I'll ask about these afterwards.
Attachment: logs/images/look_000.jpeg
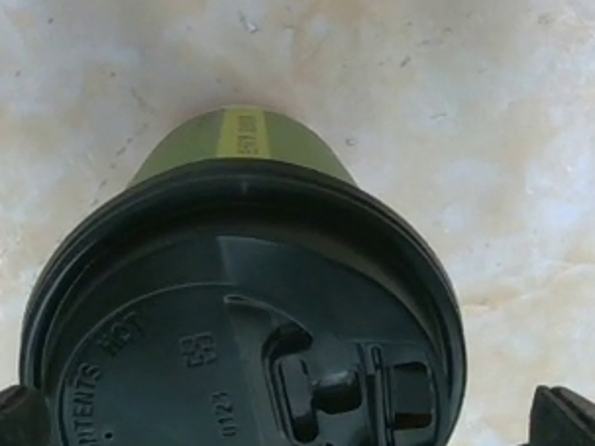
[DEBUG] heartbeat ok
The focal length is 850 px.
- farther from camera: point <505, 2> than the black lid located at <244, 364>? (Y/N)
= Y
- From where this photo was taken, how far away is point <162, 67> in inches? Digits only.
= 10.0
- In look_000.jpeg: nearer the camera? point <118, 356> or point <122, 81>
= point <118, 356>
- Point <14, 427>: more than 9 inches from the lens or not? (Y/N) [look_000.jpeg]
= N
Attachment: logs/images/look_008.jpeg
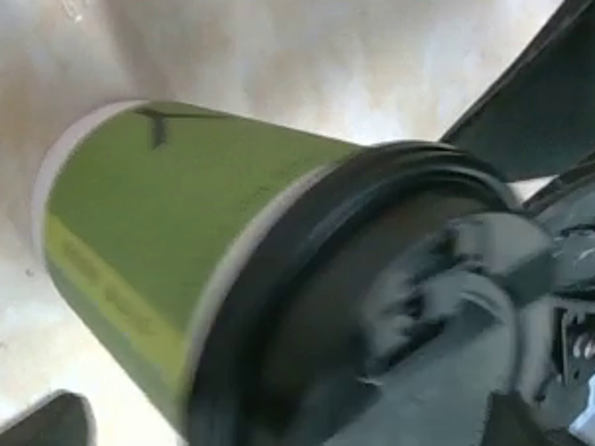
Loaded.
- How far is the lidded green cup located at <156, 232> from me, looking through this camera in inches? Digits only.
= 6.9
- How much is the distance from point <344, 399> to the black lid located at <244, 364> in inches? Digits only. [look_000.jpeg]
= 0.8
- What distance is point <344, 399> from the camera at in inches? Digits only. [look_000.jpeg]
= 6.3
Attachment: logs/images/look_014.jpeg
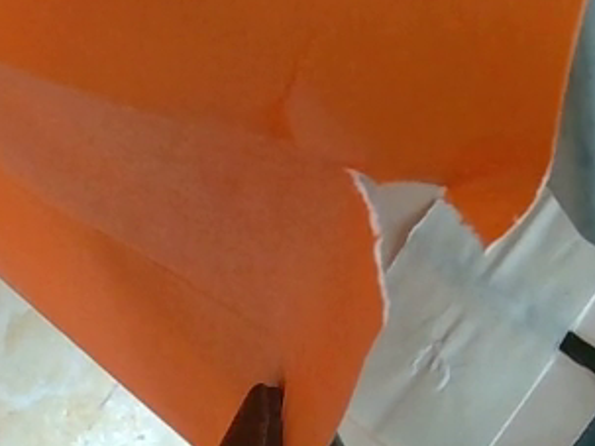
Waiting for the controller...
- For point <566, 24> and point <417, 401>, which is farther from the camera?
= point <417, 401>
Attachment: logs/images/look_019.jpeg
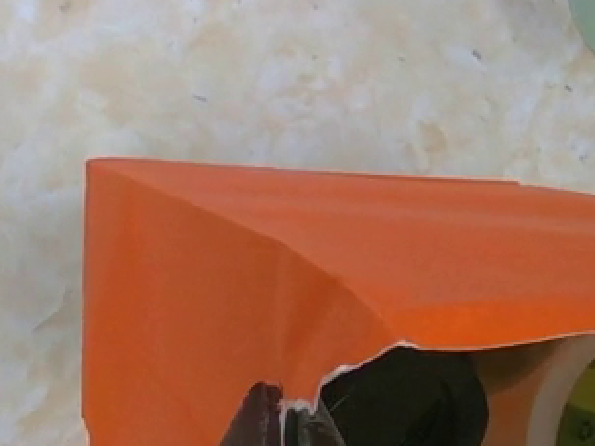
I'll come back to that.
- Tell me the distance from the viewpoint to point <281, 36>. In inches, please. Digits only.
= 18.3
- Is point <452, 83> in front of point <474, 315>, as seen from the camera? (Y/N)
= N
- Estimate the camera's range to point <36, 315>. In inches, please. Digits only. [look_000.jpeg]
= 6.3
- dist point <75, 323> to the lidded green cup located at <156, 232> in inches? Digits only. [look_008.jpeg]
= 3.5
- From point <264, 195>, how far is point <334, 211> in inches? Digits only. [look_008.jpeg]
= 0.7
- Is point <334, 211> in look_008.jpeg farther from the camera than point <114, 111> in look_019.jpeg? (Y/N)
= N
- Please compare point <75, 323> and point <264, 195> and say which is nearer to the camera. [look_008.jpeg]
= point <264, 195>
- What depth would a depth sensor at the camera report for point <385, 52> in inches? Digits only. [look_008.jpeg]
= 11.9
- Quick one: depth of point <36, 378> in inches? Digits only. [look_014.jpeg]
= 11.9
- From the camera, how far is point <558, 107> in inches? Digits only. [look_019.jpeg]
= 19.2
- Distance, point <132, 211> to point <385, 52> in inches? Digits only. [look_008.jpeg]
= 5.8
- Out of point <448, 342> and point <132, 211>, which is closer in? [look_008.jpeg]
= point <448, 342>
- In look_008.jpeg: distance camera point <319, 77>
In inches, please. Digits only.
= 11.2
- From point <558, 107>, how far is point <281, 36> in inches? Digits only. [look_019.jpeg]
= 6.3
